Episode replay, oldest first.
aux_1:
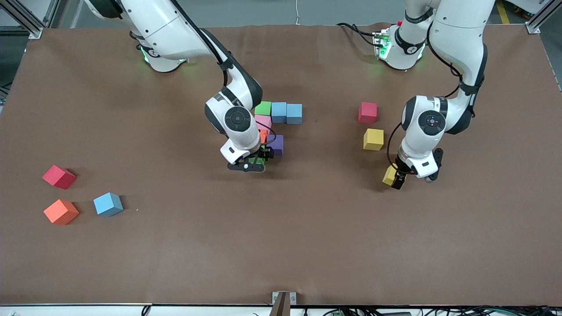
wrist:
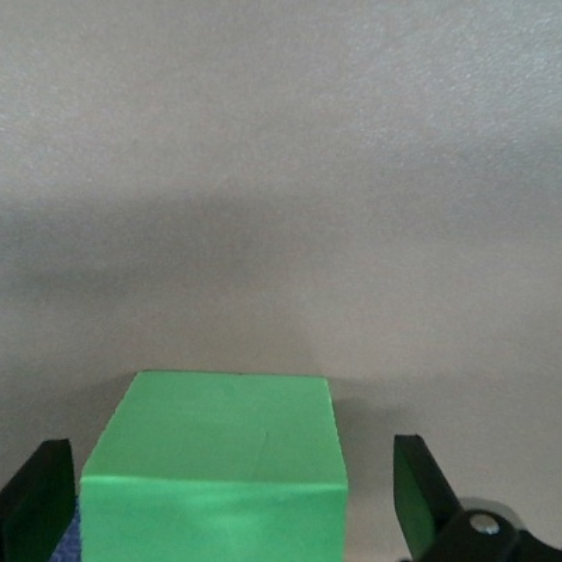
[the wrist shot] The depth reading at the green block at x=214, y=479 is 114 millimetres.
